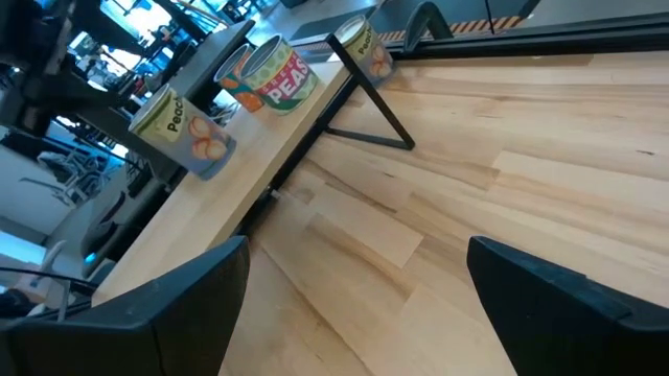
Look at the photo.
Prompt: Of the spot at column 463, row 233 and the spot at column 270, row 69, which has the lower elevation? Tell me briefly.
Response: It's the spot at column 463, row 233.

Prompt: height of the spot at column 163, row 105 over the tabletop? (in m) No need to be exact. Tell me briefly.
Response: It's 0.24 metres up.

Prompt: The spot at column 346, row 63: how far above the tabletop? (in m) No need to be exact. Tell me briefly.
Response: It's 0.15 metres up.

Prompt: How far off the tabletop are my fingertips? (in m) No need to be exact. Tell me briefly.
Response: I'd estimate 0.21 metres.

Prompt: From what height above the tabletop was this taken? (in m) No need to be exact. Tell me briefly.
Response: The camera is at 0.29 metres.

